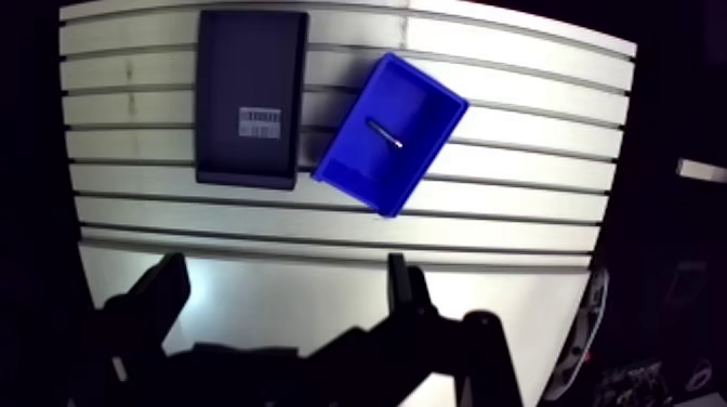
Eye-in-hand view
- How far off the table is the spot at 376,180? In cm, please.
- 0.0 cm
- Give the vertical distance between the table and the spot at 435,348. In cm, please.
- 39.9 cm
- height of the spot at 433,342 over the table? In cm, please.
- 39.9 cm
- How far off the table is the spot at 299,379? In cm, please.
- 42.9 cm
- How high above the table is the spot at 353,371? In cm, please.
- 42.4 cm
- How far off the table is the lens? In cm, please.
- 49.4 cm
